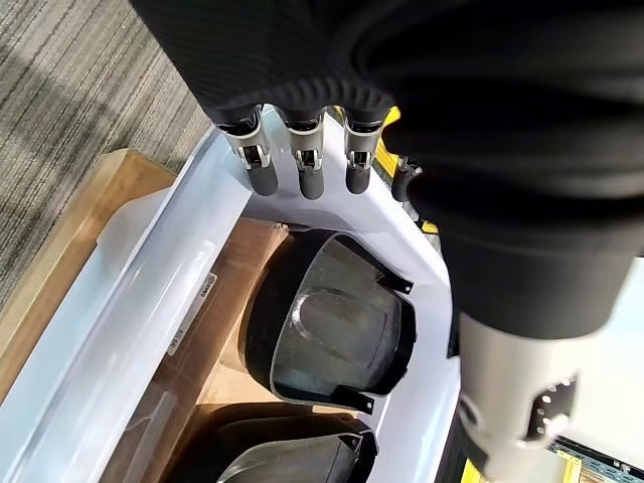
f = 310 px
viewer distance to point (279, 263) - 0.236 m
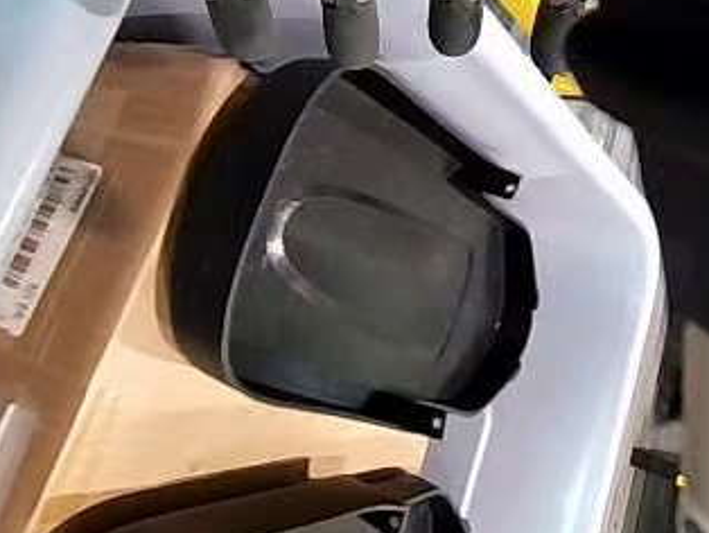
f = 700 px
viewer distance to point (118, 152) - 0.269 m
